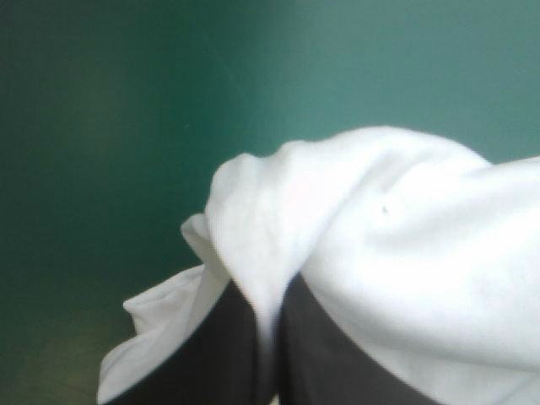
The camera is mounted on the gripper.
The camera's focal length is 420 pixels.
range to the surface at x=247, y=63 (millimeters):
226
the surface at x=247, y=63 to the surface at x=332, y=74 straight line (millimeters):
46
the surface at x=265, y=353 camera depth (millimeters):
90
the surface at x=153, y=54 depth (millimeters):
229
the surface at x=194, y=115 depth (from camera) (millimeters):
218
camera-to-surface at x=162, y=247 distance (millimeters):
200
